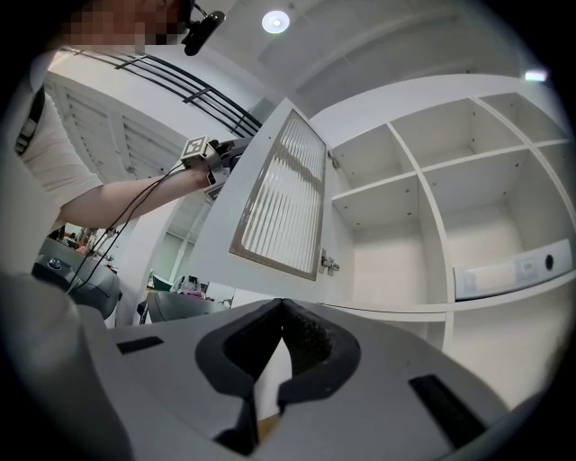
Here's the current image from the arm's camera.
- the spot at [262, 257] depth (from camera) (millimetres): 222
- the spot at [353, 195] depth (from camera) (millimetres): 389
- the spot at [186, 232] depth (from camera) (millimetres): 4118
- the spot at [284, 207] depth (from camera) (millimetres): 280
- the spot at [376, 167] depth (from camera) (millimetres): 566
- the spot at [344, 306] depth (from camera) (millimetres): 260
